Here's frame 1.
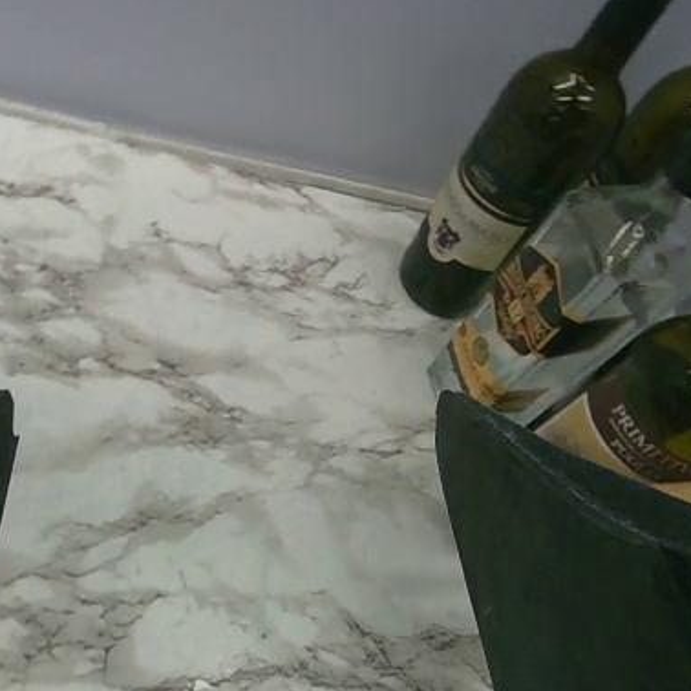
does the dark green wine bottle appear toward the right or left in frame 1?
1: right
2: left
1: right
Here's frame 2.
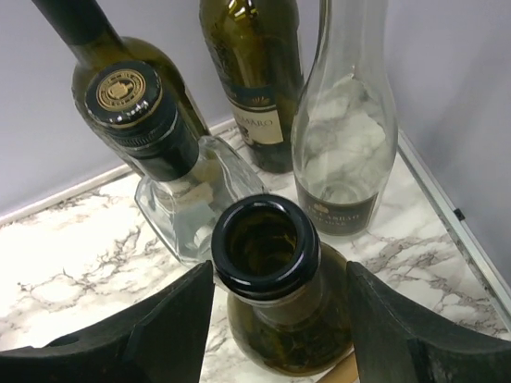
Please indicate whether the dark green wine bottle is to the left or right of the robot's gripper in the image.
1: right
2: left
2: left
